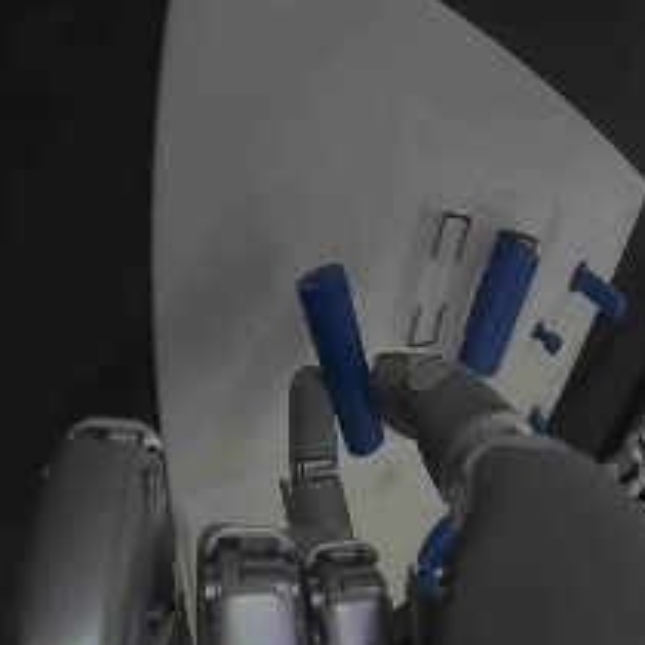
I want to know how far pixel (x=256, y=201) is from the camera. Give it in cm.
Around 15.0 cm.
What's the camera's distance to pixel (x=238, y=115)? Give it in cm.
I'd say 13.5 cm.
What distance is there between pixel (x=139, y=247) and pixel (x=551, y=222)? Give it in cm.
About 24.4 cm apart.
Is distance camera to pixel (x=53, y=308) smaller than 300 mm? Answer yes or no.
yes
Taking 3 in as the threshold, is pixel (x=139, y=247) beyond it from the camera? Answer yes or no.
yes
